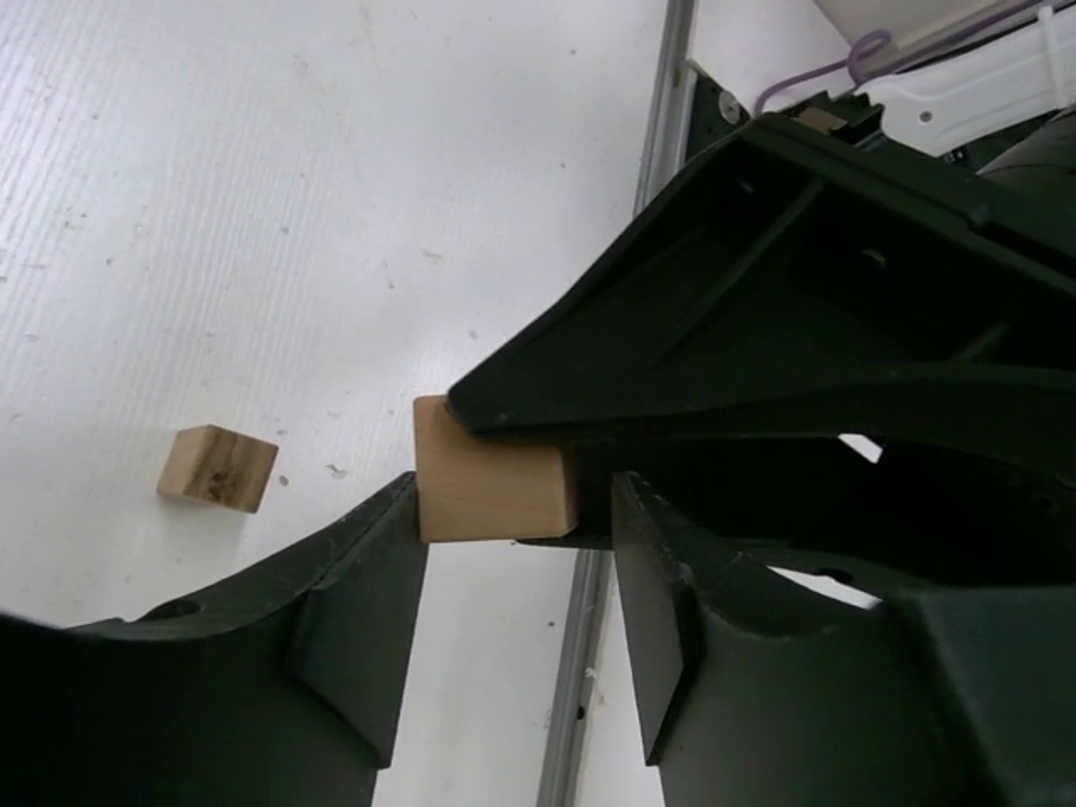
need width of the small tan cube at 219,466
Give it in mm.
About 30 millimetres

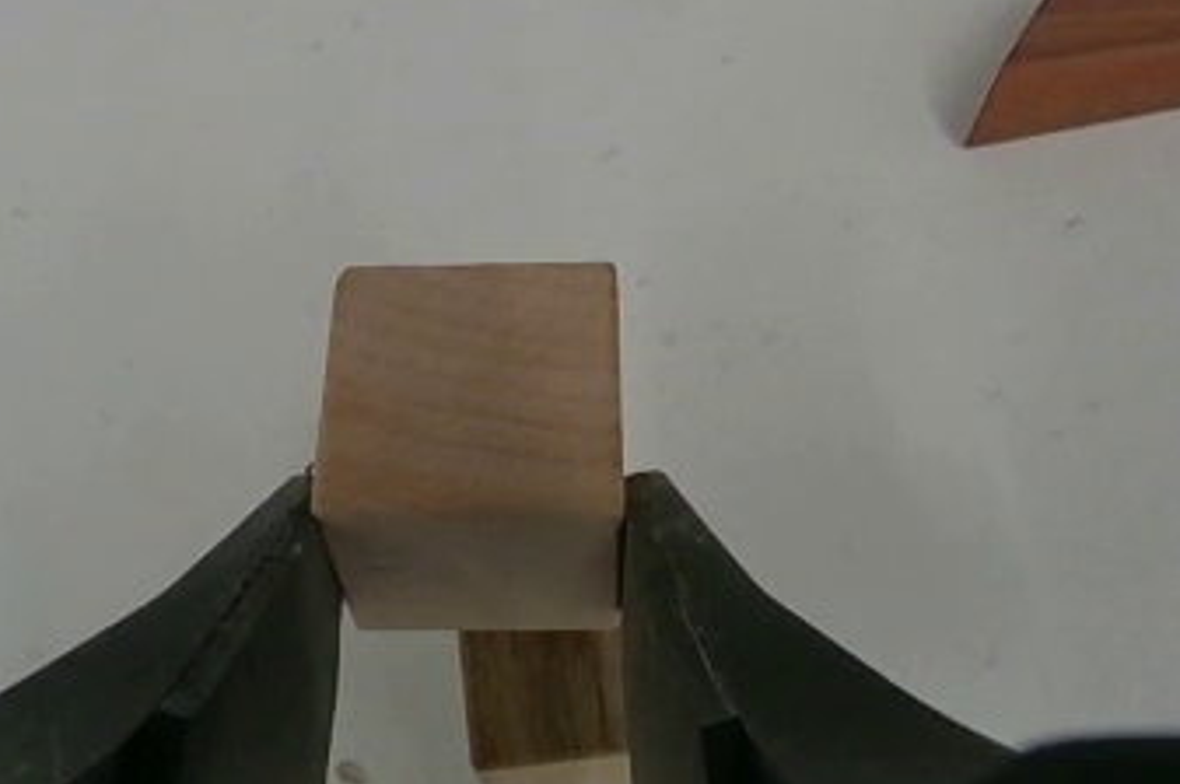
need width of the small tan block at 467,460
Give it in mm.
About 29 millimetres

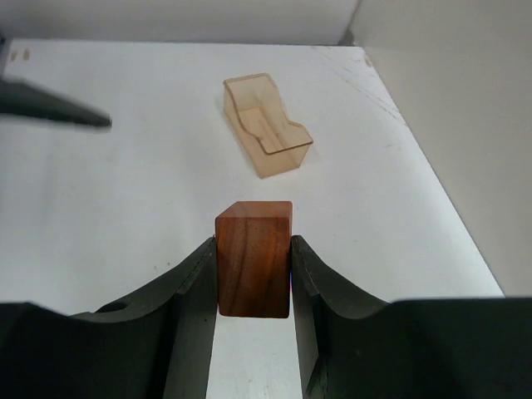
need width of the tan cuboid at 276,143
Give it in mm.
About 85 millimetres

